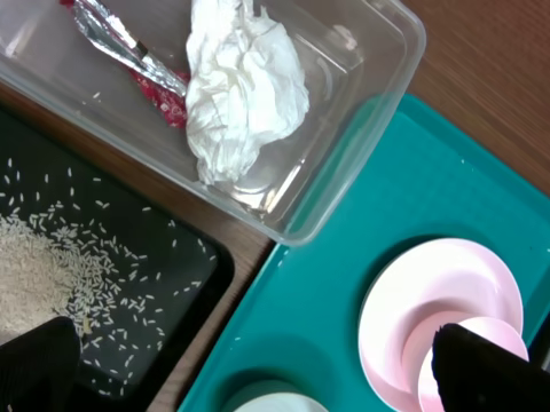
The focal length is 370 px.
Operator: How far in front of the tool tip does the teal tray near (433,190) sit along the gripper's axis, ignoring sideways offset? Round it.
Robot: 28 centimeters
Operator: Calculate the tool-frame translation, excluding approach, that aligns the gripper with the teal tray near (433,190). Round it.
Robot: Right 18 centimeters and down 8 centimeters
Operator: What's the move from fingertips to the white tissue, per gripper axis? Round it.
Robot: Left 1 centimeter, up 2 centimeters and forward 23 centimeters
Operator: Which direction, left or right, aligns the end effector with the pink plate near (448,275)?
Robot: Right
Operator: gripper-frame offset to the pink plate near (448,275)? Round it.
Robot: Right 20 centimeters, down 16 centimeters and forward 24 centimeters
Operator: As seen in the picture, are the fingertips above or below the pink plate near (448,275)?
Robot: Below
